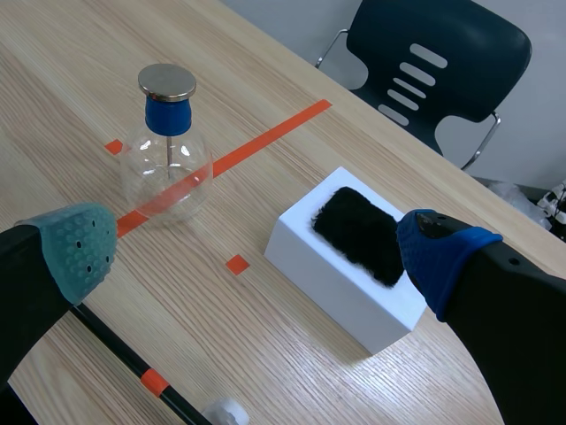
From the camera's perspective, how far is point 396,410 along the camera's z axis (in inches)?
12.97

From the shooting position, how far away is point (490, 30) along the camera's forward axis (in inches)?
32.46

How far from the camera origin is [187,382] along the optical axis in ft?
0.99

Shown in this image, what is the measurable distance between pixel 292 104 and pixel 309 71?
0.360ft

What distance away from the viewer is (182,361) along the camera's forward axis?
310 millimetres

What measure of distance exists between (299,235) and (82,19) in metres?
0.53

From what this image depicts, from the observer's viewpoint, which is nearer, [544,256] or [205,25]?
[544,256]

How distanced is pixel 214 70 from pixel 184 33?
0.11 meters

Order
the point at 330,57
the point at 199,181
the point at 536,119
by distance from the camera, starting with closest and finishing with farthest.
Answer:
1. the point at 199,181
2. the point at 330,57
3. the point at 536,119

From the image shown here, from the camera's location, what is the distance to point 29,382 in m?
0.27

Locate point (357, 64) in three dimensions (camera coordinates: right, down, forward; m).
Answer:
(0.274, -0.581, 1.369)

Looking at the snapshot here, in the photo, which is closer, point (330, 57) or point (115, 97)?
point (115, 97)

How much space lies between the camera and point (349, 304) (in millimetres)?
328

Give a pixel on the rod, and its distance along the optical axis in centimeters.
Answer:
(125, 354), 28.0 centimeters

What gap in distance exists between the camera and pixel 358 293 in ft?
1.02

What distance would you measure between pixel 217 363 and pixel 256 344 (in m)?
0.04

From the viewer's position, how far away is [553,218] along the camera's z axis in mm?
1669

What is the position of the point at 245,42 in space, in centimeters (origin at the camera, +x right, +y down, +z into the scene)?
(-8.0, -30.8, 63.2)
